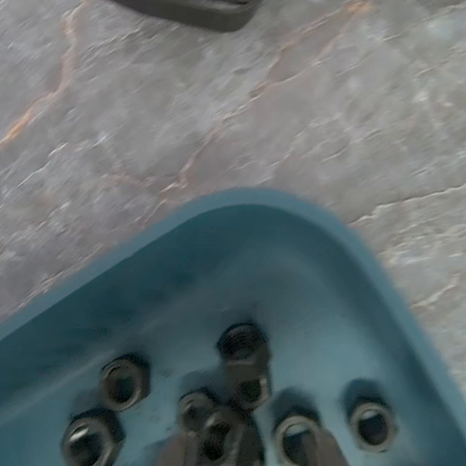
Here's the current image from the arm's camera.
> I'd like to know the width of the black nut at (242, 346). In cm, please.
1.9 centimetres
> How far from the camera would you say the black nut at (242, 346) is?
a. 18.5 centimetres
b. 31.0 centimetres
a
